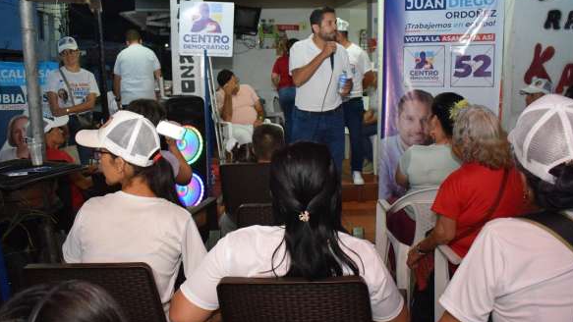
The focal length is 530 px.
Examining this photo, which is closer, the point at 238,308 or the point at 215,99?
the point at 238,308

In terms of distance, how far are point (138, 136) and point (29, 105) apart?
1.49 meters

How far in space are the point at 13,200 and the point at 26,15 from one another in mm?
1239

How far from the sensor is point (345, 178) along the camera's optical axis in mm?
6204

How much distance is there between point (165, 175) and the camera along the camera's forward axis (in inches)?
89.1

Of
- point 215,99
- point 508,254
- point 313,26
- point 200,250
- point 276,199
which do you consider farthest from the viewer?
point 215,99

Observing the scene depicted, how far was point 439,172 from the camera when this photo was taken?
3.23 meters

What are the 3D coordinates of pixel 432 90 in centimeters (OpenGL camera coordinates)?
(136, 65, -493)

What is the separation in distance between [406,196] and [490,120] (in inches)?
26.0

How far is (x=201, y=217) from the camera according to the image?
3289 millimetres

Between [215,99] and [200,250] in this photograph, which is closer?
[200,250]

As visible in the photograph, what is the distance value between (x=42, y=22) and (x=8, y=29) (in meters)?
0.57

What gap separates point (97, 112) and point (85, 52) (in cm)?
467

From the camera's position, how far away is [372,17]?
7.73 meters

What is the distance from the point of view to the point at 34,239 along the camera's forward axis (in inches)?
120

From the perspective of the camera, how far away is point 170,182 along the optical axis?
2314mm

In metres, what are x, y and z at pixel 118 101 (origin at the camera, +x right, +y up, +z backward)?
(-1.97, 0.70, -6.10)

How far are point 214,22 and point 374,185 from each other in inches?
94.1

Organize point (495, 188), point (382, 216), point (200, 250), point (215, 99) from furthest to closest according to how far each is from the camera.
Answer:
1. point (215, 99)
2. point (382, 216)
3. point (495, 188)
4. point (200, 250)

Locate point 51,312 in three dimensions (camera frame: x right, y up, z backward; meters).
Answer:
(-0.37, -0.24, -0.82)

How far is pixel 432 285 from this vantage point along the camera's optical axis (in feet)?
8.16

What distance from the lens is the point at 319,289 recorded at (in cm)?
145

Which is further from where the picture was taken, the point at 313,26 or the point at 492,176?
the point at 313,26
